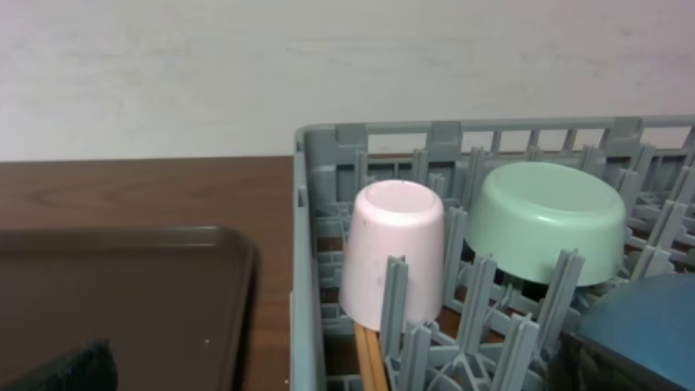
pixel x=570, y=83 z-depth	595 millimetres
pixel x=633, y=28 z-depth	565 millimetres
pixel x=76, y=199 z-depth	496 millimetres
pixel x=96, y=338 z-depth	313 millimetres
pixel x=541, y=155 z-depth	454 millimetres
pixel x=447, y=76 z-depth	583 millimetres
